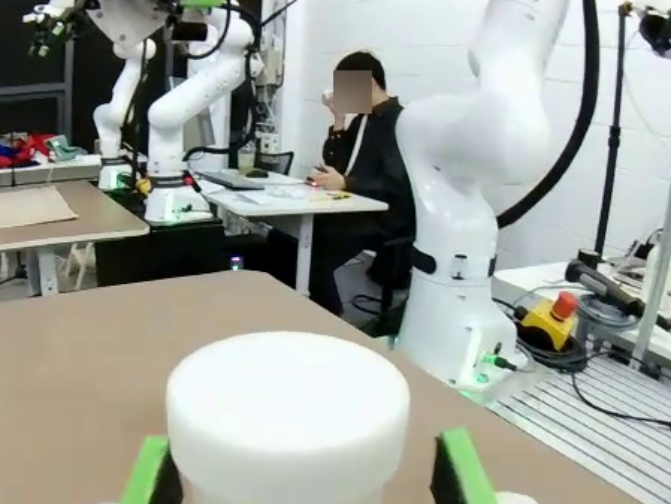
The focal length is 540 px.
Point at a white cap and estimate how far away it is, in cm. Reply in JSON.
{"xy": [289, 420], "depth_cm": 9.5}
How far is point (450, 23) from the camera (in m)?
2.92
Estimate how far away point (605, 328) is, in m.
0.86
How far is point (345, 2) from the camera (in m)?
3.75
